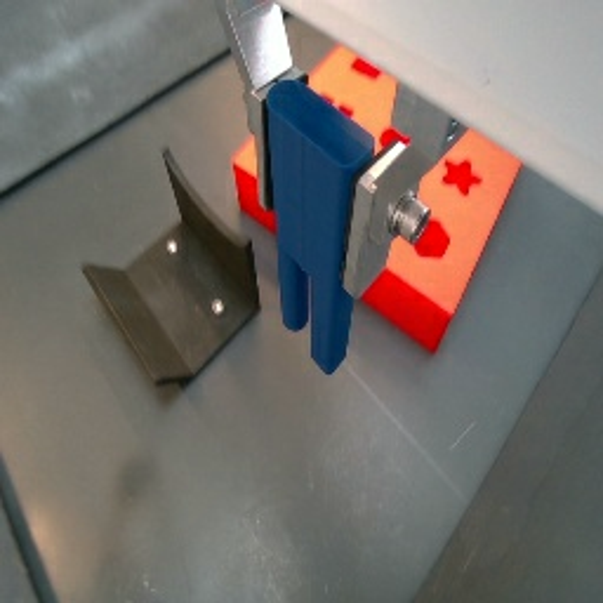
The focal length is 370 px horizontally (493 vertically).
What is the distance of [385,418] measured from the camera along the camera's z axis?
30.1cm

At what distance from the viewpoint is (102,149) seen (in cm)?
44.8

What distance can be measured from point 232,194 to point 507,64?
371 millimetres

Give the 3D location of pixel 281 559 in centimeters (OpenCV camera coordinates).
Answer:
(-0.9, 13.6, 25.9)

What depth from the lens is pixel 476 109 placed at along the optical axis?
68 mm

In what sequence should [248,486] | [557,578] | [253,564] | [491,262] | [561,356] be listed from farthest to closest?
[491,262] → [561,356] → [248,486] → [253,564] → [557,578]

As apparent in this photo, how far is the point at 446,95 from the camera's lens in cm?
7.1

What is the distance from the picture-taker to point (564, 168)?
6.1 cm

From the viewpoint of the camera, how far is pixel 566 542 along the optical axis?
8.35 inches

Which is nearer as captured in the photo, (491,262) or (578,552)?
(578,552)

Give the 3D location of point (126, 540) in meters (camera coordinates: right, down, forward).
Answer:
(-0.123, 0.130, 0.266)

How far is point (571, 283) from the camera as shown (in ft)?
1.155

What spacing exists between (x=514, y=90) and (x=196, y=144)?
432 millimetres

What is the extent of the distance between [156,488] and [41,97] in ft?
1.221

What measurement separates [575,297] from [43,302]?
510mm

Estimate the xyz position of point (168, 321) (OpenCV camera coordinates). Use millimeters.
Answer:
(-115, 12, 336)

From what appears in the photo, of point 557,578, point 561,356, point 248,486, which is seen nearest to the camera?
point 557,578

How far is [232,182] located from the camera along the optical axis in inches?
16.51

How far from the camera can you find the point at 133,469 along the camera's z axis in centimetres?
28.7

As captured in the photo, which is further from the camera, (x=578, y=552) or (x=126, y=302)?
(x=126, y=302)

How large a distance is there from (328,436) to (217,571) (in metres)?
0.108

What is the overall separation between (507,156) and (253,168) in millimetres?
247
